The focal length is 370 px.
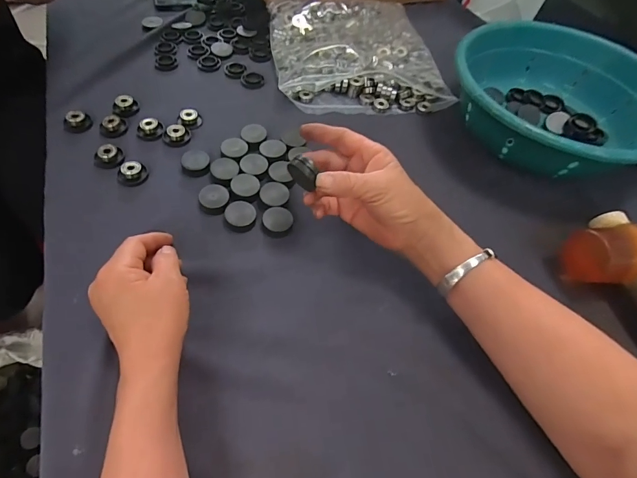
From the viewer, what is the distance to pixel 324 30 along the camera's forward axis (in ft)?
1.993

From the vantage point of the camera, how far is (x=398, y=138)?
0.525 meters

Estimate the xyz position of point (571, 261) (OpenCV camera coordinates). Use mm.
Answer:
(247, 22, 396)

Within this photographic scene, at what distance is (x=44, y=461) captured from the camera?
25.5 centimetres

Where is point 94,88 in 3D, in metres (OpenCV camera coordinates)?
(-0.317, -0.212, 0.496)

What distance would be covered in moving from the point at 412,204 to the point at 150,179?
11.46 inches

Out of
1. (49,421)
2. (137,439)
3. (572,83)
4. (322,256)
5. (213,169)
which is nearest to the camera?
(137,439)

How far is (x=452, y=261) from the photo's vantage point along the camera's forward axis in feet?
1.077

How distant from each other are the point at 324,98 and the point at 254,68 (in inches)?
4.75

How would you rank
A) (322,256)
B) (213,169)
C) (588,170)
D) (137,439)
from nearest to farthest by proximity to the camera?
1. (137,439)
2. (322,256)
3. (213,169)
4. (588,170)

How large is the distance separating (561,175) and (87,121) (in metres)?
0.584

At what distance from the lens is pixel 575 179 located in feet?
1.586

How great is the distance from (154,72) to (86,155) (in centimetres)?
19.2

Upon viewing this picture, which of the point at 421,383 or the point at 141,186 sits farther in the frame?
the point at 141,186

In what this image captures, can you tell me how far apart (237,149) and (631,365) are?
403 mm

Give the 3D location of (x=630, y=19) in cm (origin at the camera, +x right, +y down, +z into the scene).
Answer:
(66.8, -47.6, 87.6)

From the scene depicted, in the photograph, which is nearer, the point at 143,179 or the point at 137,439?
the point at 137,439

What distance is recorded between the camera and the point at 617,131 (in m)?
0.534

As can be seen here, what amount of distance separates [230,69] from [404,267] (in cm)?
39.3

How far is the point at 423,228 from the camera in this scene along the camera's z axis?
32.6 centimetres

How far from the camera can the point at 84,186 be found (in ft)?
1.283

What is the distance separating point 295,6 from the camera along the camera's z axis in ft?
2.088

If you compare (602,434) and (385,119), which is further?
(385,119)
